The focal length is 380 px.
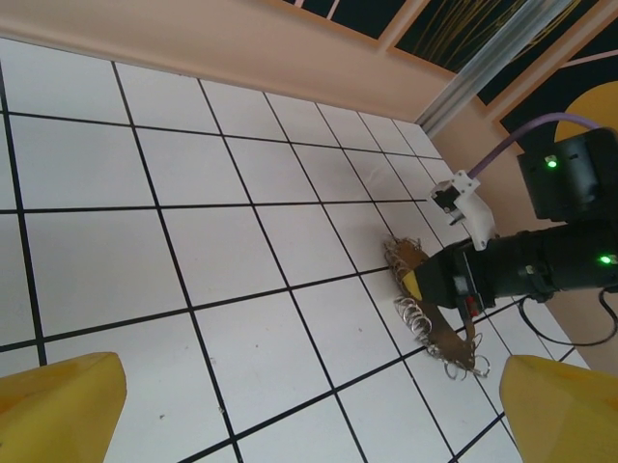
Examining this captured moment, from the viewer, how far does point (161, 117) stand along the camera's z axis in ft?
1.335

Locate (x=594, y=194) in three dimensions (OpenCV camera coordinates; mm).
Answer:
(218, -30, 287)

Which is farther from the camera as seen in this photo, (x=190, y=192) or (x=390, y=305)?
(x=390, y=305)

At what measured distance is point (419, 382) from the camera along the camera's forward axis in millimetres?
389

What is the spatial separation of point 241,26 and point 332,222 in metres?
0.277

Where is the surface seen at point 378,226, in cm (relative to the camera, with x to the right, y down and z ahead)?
(9.4, -1.0, 50.9)

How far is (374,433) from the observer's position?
0.327 m

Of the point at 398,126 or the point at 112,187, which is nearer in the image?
the point at 112,187

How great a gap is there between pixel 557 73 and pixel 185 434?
78.8 cm

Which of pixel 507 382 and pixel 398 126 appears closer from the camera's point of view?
pixel 507 382

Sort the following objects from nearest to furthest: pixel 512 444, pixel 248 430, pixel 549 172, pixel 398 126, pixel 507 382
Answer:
pixel 507 382
pixel 248 430
pixel 549 172
pixel 512 444
pixel 398 126

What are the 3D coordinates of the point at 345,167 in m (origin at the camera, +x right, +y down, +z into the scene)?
(0.054, -0.095, 0.548)

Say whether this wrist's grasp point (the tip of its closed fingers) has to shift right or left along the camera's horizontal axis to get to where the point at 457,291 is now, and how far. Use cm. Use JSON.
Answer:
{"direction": "right", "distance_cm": 14.0}

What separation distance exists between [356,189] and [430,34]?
1.062 ft

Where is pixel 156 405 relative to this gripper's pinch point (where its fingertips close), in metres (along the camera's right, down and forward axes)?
(-0.101, 0.080, 0.158)

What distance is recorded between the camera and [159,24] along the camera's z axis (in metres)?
0.440

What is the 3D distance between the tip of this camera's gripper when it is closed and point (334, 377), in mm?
263

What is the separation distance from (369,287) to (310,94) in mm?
360

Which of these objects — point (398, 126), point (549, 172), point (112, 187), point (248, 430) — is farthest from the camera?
point (398, 126)

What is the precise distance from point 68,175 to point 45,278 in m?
0.096

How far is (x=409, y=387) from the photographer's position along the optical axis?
379mm

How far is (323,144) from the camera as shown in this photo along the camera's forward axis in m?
0.552

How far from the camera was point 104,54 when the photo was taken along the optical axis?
431 millimetres

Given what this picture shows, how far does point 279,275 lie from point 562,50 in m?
0.661

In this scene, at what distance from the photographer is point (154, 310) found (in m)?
0.287

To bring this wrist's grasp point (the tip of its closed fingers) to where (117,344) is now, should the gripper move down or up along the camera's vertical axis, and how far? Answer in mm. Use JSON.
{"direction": "down", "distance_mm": 42}

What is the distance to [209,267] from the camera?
0.333m
